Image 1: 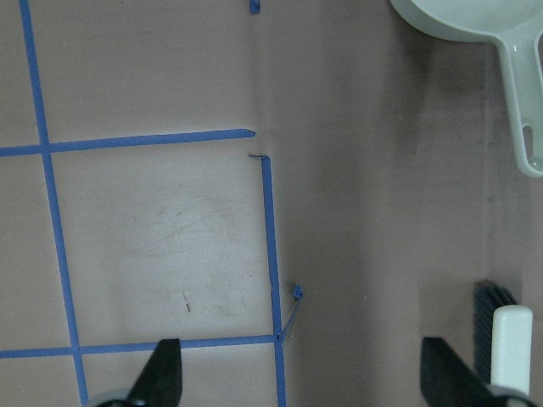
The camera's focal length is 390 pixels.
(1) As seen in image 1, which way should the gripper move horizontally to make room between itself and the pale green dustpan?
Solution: left
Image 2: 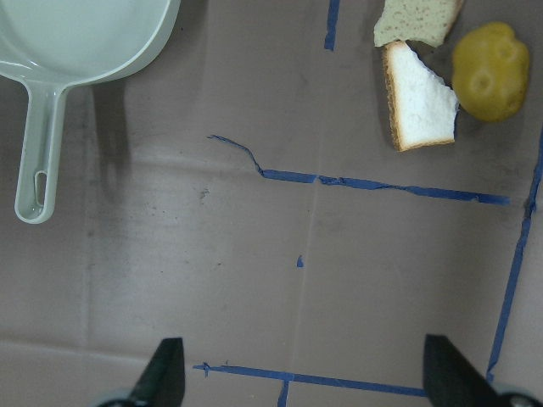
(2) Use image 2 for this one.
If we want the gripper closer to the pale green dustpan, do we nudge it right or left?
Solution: left
